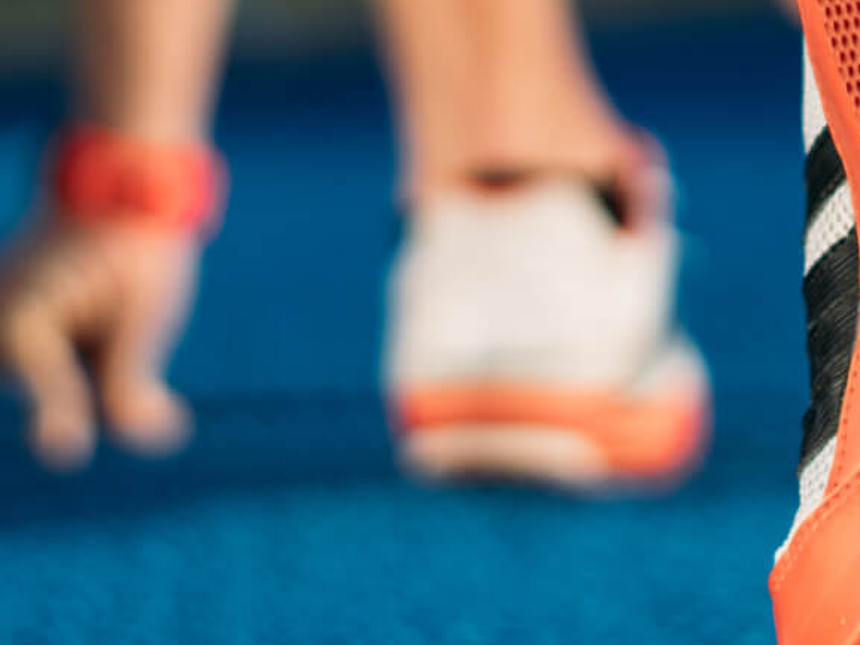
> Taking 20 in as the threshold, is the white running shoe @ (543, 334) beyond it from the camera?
Yes
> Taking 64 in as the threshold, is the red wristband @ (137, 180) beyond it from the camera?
No
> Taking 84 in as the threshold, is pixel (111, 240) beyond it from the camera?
No
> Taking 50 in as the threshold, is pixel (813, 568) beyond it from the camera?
No
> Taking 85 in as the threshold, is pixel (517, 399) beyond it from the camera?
No
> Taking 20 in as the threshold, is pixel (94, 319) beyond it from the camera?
Yes
